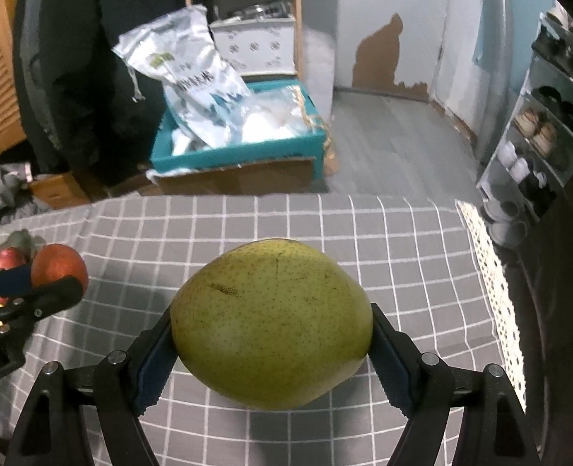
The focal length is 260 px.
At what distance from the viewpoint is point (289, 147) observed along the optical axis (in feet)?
1.549

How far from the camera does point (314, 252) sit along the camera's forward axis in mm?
94

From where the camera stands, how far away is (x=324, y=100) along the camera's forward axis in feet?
3.365

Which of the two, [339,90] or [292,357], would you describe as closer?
[292,357]

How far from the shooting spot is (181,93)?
43.5cm

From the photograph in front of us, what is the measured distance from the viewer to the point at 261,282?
0.078 metres

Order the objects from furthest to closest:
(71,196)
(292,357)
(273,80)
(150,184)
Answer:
(71,196)
(150,184)
(273,80)
(292,357)

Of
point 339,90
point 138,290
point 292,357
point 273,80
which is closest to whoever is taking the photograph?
point 292,357

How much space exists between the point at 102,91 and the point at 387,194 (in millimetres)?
953

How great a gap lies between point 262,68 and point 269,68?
1.8 centimetres

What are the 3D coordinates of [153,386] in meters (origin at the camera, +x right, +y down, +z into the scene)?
(-0.044, 0.051, 0.065)

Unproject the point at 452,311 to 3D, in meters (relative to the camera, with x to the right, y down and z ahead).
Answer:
(0.196, 0.089, 0.242)

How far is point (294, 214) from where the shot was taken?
316mm

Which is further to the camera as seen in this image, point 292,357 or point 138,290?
point 138,290

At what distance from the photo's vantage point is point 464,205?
310mm

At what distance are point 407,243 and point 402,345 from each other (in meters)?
0.246

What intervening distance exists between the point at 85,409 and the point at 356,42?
1763 millimetres

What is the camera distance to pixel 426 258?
28.6 cm

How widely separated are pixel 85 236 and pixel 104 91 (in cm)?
43.1

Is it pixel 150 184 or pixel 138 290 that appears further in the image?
pixel 150 184

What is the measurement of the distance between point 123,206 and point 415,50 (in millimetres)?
1728

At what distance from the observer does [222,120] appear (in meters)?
0.488

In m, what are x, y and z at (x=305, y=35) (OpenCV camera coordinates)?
(0.083, -0.762, 0.768)
